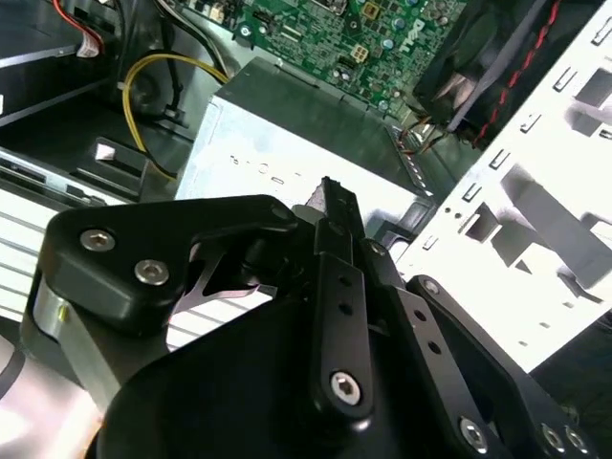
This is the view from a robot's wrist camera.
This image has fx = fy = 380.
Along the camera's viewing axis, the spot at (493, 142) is 190 millimetres out.
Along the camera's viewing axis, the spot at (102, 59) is 295 millimetres out.
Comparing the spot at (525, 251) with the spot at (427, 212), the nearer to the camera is the spot at (427, 212).
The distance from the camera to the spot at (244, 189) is 226 millimetres.
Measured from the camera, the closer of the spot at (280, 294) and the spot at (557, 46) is the spot at (280, 294).
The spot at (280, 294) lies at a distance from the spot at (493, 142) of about 143 millimetres.
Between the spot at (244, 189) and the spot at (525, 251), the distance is 298 millimetres.
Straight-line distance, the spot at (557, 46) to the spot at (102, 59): 305 millimetres.
